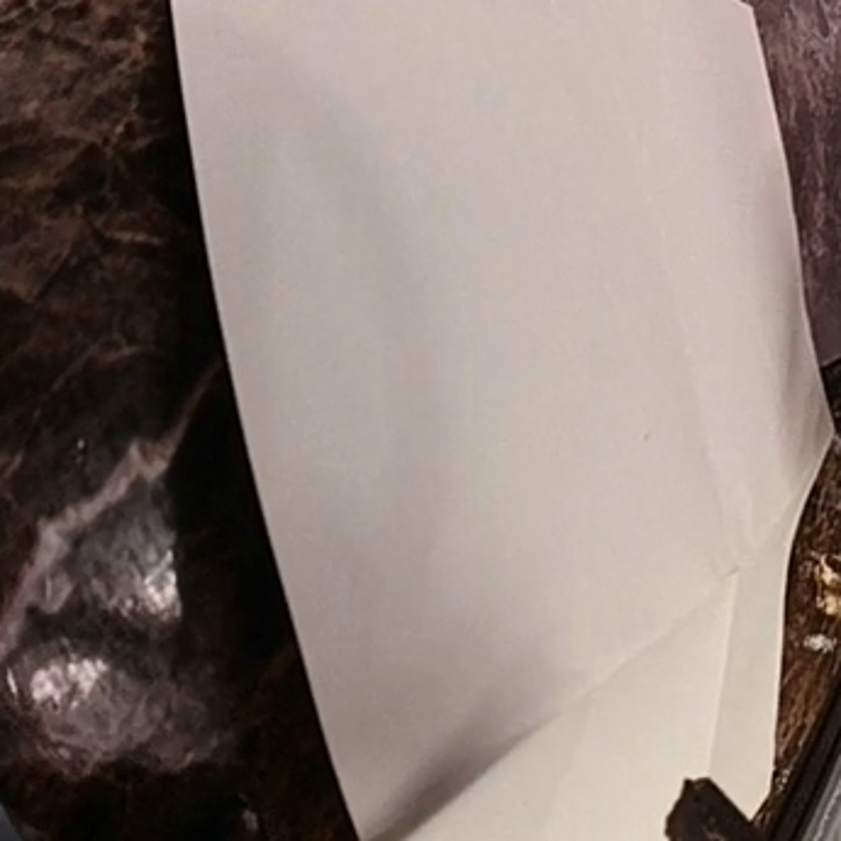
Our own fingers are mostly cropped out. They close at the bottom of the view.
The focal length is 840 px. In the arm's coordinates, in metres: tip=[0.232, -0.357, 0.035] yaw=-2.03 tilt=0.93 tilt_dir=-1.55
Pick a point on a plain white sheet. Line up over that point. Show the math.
Plain white sheet: pixel (491, 171)
Going straight down, the gripper lands at: (384, 790)
Error right in the image ≈ 0.027 m
Error up in the image ≈ 0.084 m
Image right, in the arm's axes = (cos(yaw), sin(yaw)) = (cos(-2.03), sin(-2.03)) = (-0.443, -0.896)
Image up, in the arm's axes = (-sin(yaw), cos(yaw)) = (0.896, -0.443)
Move = error right * image right + error up * image up = 0.027 * (-0.443, -0.896) + 0.084 * (0.896, -0.443) = (0.063, -0.061) m
New position = tip + move = (0.232, -0.357) + (0.063, -0.061) = (0.295, -0.418) m
Length of the move = sqrt(0.063^2 + (-0.061)^2) = 0.088 m
Lined up to begin with (within 0.02 m)? 0.088 >= 0.02, so no
